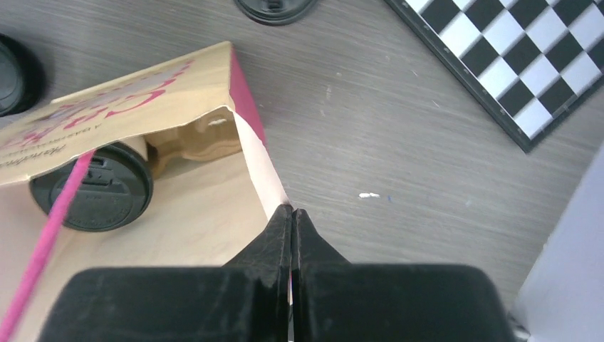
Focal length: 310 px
Find the depth of the spot at pixel column 337, row 283.
a) 3.3cm
b) 6.6cm
a
which is deeper the spot at pixel column 508, row 210 or the spot at pixel column 92, row 193
a) the spot at pixel column 508, row 210
b) the spot at pixel column 92, row 193
a
Estimate the camera's range to the spot at pixel column 339, row 60.
a) 60.4cm
b) 37.7cm
c) 23.5cm
d) 96.9cm
b
Which one is closer to the lens, the spot at pixel column 135, row 29 or the spot at pixel column 483, row 178, in this image?
a) the spot at pixel column 483, row 178
b) the spot at pixel column 135, row 29
b
Camera-to-spot at pixel column 337, row 103 range?
a) 23.1cm
b) 39.1cm
b
